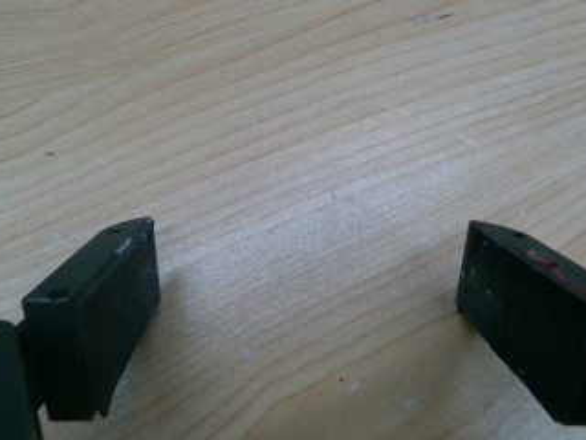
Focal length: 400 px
Relative to the camera, the spot at pixel (x=173, y=305) sits at a depth of 4.1 in.
From the spot at pixel (x=467, y=197) to the spot at pixel (x=253, y=136) it is 2.8 in.
The additional distance from the camera to the spot at pixel (x=253, y=136), beyond the spot at pixel (x=165, y=411), is 1.5 in.
The camera's distance to the spot at pixel (x=568, y=396) comes out to 2.6 in.
The depth at the spot at pixel (x=233, y=341) is 4.0 in.
From where the picture was taken, the spot at pixel (x=467, y=197) is about 4.9 in away.
